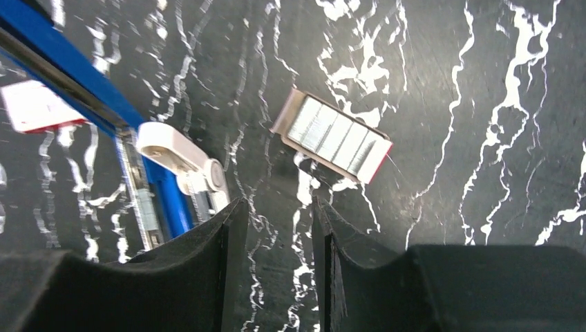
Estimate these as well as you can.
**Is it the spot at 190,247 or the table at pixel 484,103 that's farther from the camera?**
the table at pixel 484,103

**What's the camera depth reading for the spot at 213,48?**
The camera is 9.1 inches from the spot at 213,48.

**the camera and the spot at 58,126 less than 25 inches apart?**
Yes

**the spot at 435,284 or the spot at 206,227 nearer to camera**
The nearer one is the spot at 435,284.

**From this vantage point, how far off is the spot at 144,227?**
Estimated at 9.3 inches.

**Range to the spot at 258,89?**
It's roughly 9.1 inches from the lens.

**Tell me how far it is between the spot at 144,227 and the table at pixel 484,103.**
Approximately 10.6 inches.

